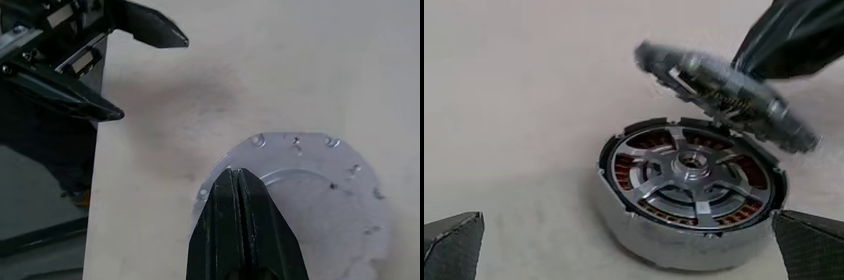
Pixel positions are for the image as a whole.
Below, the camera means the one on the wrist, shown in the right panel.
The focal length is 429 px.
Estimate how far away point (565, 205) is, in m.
0.205
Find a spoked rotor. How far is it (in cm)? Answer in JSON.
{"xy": [696, 164], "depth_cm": 19.0}
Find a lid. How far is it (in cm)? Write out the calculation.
Pixel: (724, 96)
Edges: (639, 45), (816, 145)
Size in pixels = √((816 - 639)² + (145 - 45)²) = 203 px
Actual size ≈ 8.2 cm
Depth = focal length × actual size / size in pixels = 429 × 8.2 / 203 = 17.3 cm
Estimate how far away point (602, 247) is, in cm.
18.6
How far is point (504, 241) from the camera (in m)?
0.188
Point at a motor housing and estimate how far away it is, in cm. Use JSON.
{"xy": [675, 248], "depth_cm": 16.5}
